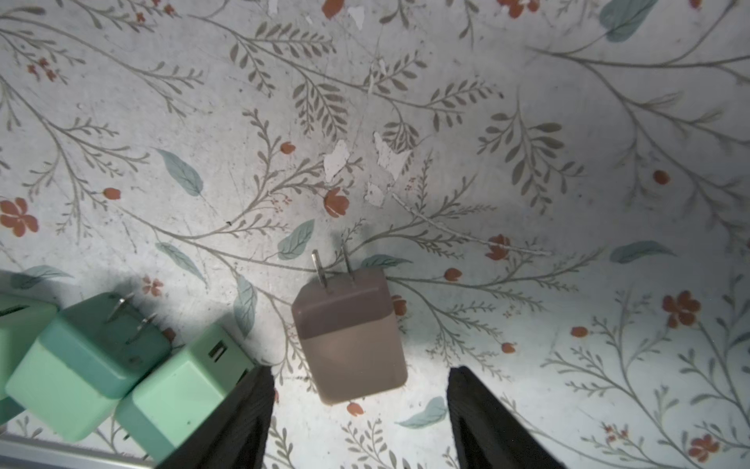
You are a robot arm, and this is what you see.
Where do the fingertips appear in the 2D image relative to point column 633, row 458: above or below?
Above.
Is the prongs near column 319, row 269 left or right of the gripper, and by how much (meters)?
0.023 m to the left.
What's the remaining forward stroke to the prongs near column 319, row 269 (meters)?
0.044 m.
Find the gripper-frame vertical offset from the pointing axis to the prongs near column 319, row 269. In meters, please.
0.015 m up.
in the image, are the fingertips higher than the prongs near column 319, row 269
No.
